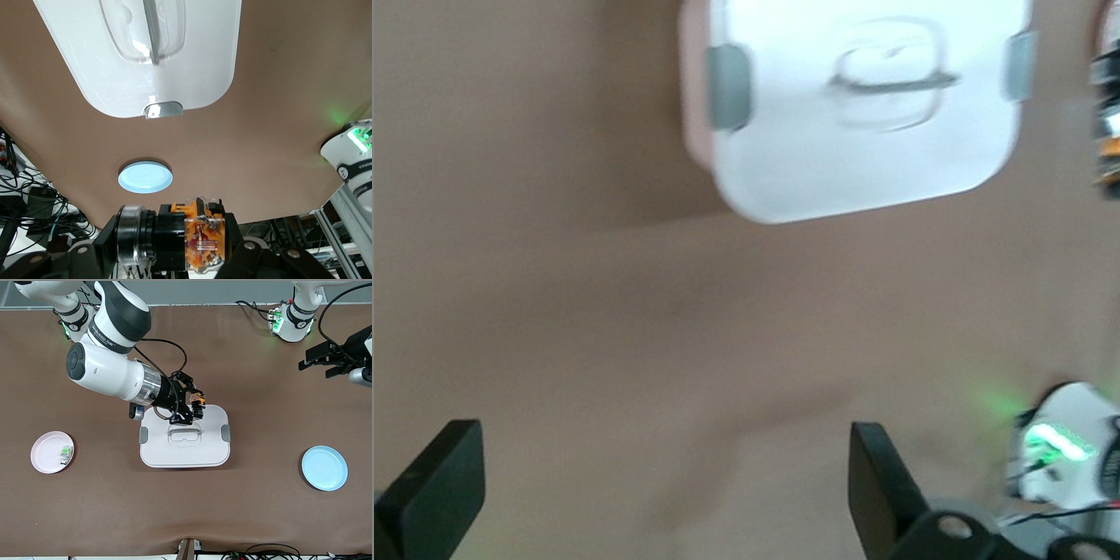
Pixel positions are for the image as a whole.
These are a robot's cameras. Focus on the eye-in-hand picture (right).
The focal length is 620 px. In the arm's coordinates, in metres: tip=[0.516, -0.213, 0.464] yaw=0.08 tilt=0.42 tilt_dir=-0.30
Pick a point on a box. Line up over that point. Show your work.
Box: at (859, 71)
Spot straight below the gripper: (500, 181)
Gap right in the image ≈ 0.287 m
Gap up in the image ≈ 0.095 m
Image right, in the arm's axes = (cos(yaw), sin(yaw)) = (cos(0.08), sin(0.08)) = (0.997, 0.080)
Image up, in the arm's axes = (-sin(yaw), cos(yaw)) = (-0.080, 0.997)
Move = gap right * image right + gap up * image up = 0.287 * (0.997, 0.080) + 0.095 * (-0.080, 0.997) = (0.279, 0.118) m
Goal = tip + move = (0.516, -0.213) + (0.279, 0.118) = (0.795, -0.095) m
Length of the move = sqrt(0.279^2 + 0.118^2) = 0.303 m
Lined up before the move (within 0.02 m)? 0.303 >= 0.02, so no
